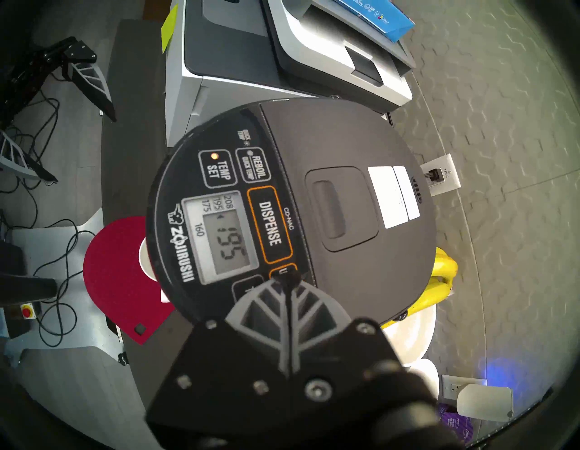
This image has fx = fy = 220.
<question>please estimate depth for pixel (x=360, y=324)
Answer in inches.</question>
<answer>2.9 inches</answer>
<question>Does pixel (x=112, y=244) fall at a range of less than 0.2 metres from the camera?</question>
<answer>no</answer>
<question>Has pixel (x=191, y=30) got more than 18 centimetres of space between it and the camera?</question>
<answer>yes</answer>
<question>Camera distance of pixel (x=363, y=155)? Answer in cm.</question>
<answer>18.1 centimetres</answer>
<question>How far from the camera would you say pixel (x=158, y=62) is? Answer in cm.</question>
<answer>44.0 centimetres</answer>
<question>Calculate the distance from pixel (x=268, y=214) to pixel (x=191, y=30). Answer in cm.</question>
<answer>29.7 centimetres</answer>
